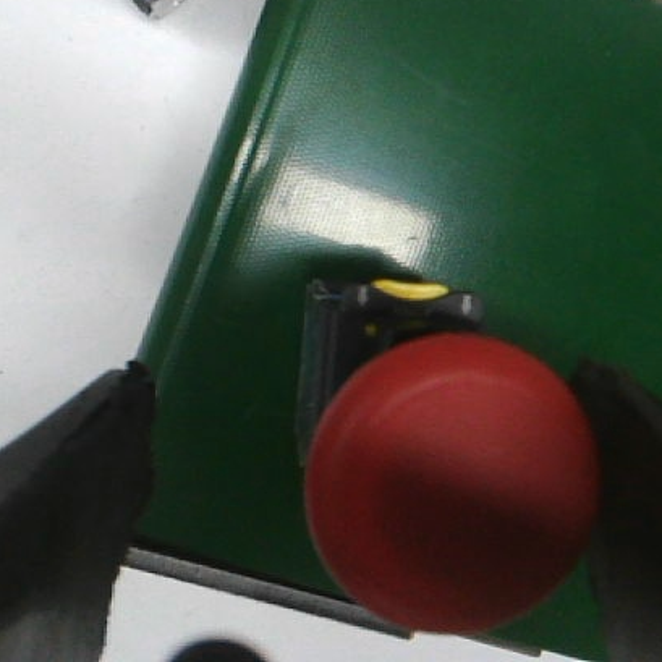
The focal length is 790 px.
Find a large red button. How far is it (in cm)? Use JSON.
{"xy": [452, 488], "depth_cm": 10.4}
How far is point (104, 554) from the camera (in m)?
0.100
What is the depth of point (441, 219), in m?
0.175
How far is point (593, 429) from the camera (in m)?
0.111
